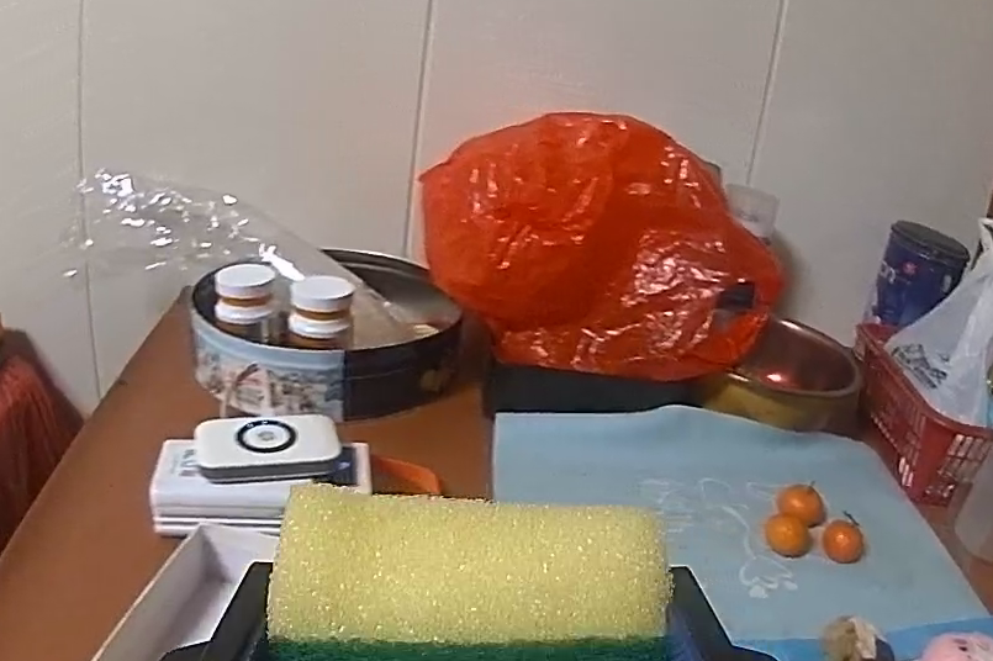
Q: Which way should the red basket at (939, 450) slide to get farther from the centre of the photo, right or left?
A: right
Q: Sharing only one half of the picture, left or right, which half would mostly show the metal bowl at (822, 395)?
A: right
